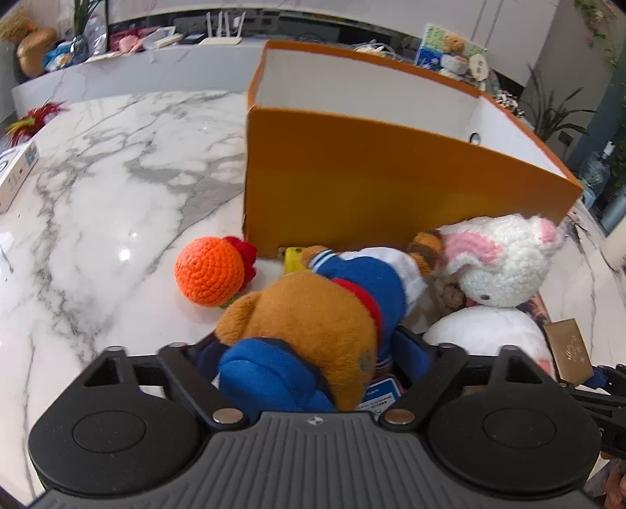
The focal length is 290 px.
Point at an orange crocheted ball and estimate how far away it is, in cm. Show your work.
Position in the image: (213, 272)
Edge pixels: (215, 236), (215, 307)
Size in pixels = 307 - 236 = 71 px
Actual size ≈ 3.9 cm
Depth = focal length · actual size / size in pixels = 290 · 3.9 / 71 = 15.9 cm
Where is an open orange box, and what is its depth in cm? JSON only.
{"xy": [391, 176], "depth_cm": 15.4}
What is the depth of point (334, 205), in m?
0.17
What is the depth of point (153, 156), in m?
0.26
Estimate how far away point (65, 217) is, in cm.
19.5
